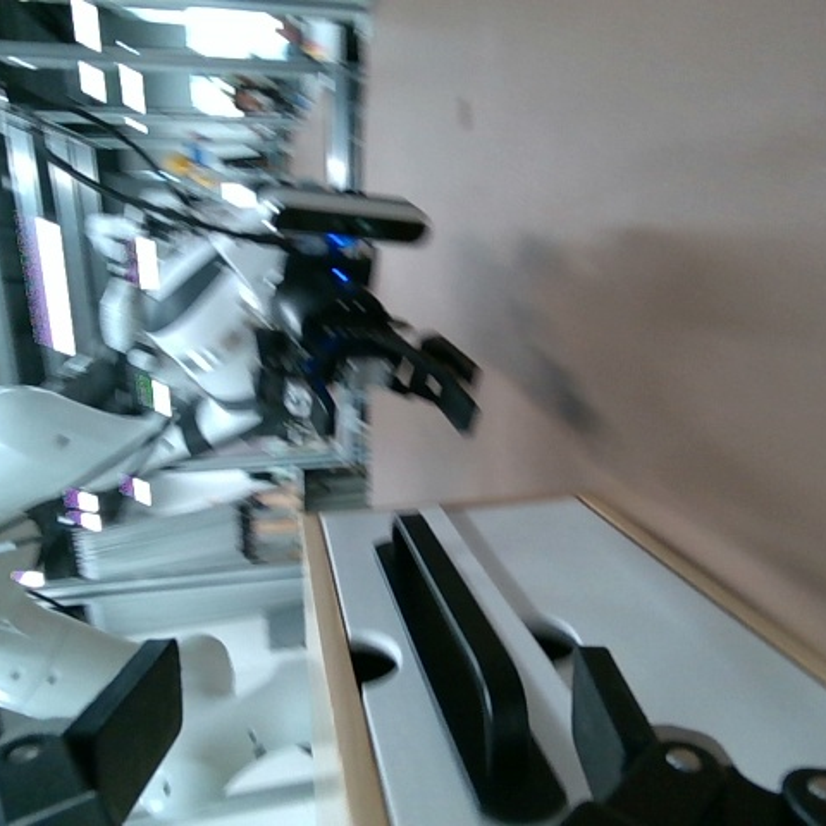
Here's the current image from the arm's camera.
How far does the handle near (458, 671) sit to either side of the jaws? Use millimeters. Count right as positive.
24
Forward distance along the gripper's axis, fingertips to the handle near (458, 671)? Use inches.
3.2
